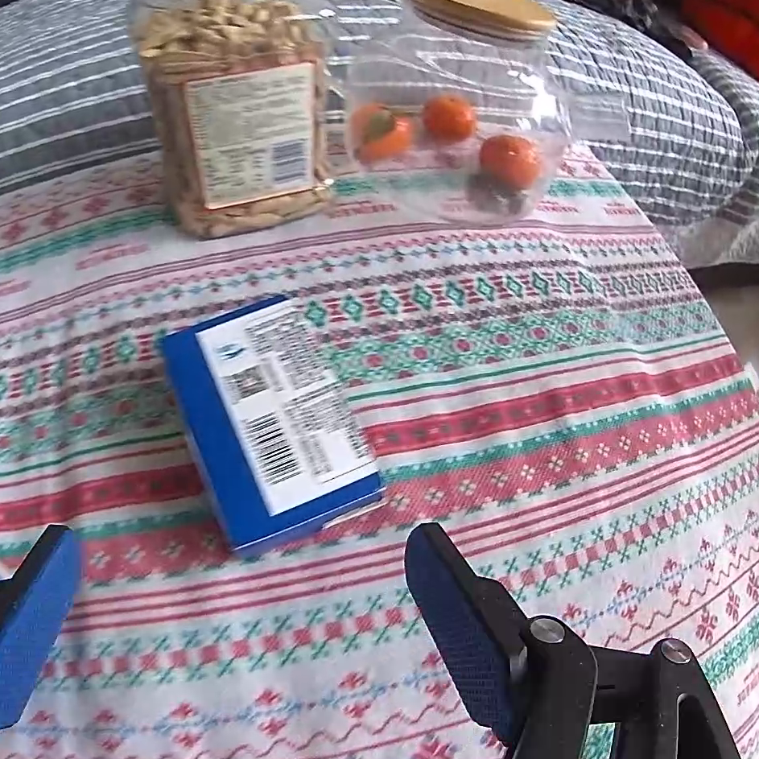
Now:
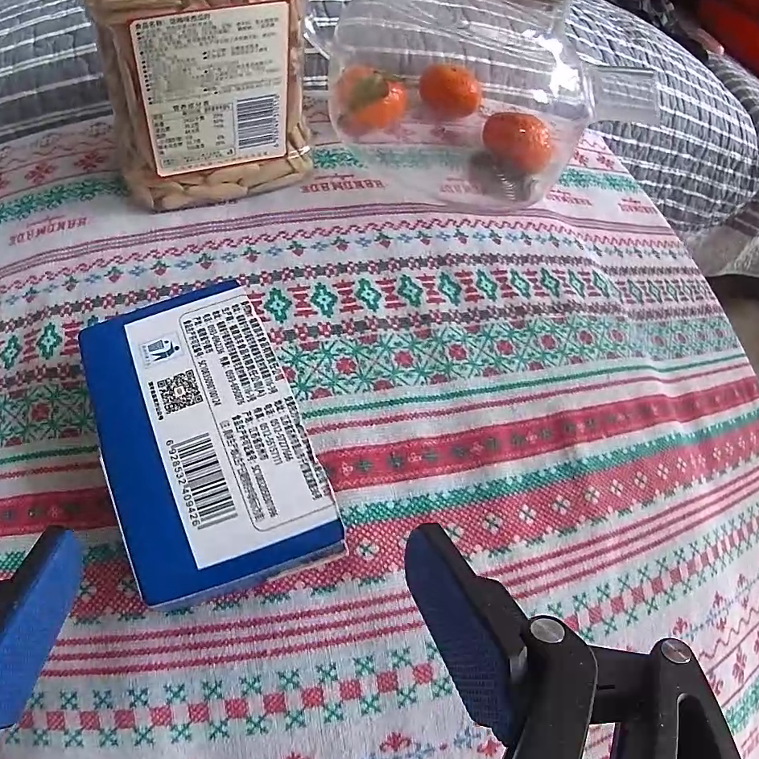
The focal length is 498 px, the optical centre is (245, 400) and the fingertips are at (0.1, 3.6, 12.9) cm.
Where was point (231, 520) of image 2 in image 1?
[296, 476]
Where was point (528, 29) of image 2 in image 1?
[512, 69]
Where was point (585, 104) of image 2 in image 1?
[564, 128]
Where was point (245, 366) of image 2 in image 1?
[297, 361]
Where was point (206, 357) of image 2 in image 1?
[267, 355]
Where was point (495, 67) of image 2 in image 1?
[487, 96]
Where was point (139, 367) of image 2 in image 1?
[215, 365]
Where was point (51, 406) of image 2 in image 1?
[133, 402]
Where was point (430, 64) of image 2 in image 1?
[430, 96]
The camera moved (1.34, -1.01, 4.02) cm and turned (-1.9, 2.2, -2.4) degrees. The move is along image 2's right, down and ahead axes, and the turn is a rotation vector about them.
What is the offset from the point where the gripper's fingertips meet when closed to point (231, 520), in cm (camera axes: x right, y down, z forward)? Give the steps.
Match in image 1: (296, 476)
Lens distortion: small
Without the rotation = (296, 476) rotated by (1.9, -2.2, 2.4) degrees = (274, 461)
Shift in y = 461 - 520 = -59 px
Pixels from centre = 461 - 400 = 61 px
Depth = (focal length * move down - pixels from centre * move ahead) / shift = (498 * (-1.01) - 61 * 4.02) / (-59) = (-502.98 - 245.22) / (-59) = -748.2 / (-59) = 12.7 cm
Right of the camera = (x - centre x) * depth / focal length = (231 - 245) * 12.7 / 498 = -0.4 cm
Down from the camera = (y - centre y) * depth / focal length = (520 - 400) * 12.7 / 498 = 3.1 cm
From the fingertips = (right, down, depth) - fingertips = (-0.4, 3.1, 12.7) - (0.1, 3.6, 12.9) = (-0.5, -0.5, -0.2) cm
Between the fingers? yes
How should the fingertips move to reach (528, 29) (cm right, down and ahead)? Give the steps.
Match in image 1: (512, 69)
Lens distortion: too large to triangulate
Depth by eye ≈ 13.9 cm
Right of the camera ≈ 11.9 cm
Down from the camera ≈ -15.6 cm
From the fingertips = (right, down, depth) - fingertips = (11.9, -15.6, 13.9) - (0.1, 3.6, 12.9) = (11.8, -19.2, 1.0) cm
Between the fingers? no
